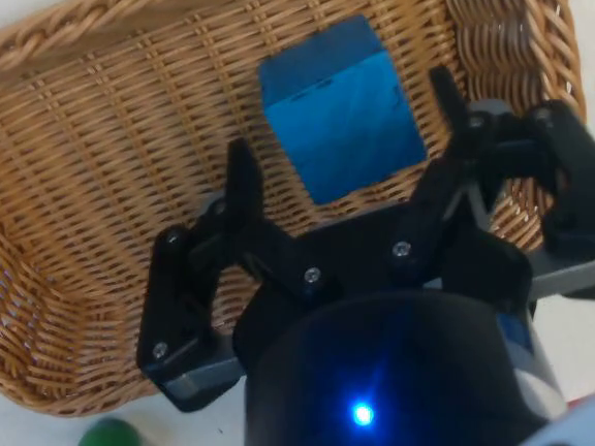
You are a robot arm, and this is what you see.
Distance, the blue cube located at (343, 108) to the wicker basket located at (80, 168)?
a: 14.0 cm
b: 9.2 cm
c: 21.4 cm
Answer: a
